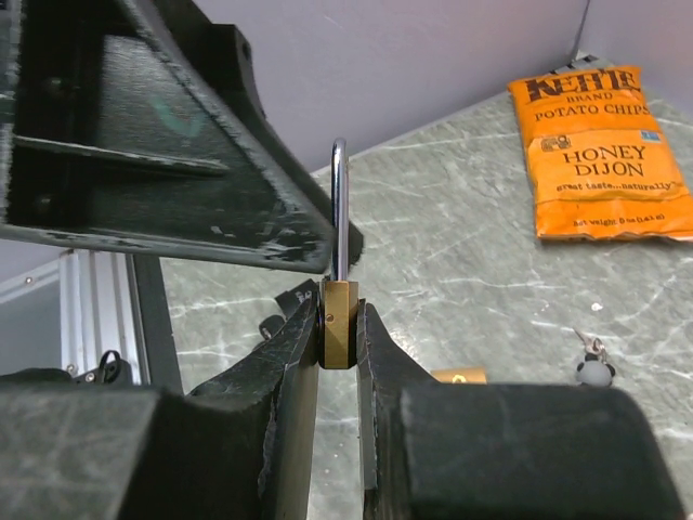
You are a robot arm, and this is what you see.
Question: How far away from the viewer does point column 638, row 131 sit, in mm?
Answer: ~506 millimetres

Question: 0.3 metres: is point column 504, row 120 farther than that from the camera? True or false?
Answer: True

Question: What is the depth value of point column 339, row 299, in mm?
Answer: ~133 millimetres

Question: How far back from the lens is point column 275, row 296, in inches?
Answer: ~19.7 inches

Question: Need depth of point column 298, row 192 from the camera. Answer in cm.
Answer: ~11.5 centimetres

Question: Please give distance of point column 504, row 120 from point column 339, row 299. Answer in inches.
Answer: ~21.6 inches

